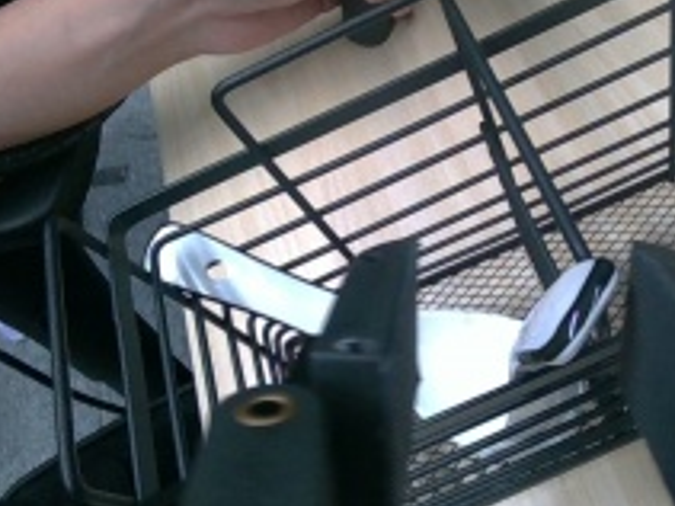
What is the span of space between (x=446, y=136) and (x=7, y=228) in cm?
20.4

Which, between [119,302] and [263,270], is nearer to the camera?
[119,302]

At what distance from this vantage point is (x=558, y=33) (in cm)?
31.6

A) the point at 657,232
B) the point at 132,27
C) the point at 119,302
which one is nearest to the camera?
the point at 119,302

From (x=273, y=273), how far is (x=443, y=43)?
0.189 m

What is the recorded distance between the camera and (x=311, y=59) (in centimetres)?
36.9

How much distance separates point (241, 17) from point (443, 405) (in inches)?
7.88

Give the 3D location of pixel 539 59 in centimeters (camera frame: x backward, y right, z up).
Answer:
(-31.3, 9.4, 9.1)

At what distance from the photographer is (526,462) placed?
0.647 ft

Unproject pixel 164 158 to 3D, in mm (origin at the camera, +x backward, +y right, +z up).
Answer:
(-380, -87, 49)

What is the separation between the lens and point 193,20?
12.22 inches

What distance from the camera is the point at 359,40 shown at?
1.161ft

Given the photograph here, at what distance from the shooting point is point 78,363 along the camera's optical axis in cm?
54.3

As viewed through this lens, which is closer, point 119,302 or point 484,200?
point 119,302

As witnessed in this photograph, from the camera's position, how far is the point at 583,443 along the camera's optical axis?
19.7 cm

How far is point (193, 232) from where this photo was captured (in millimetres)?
201

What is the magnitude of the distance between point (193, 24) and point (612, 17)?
7.43 inches
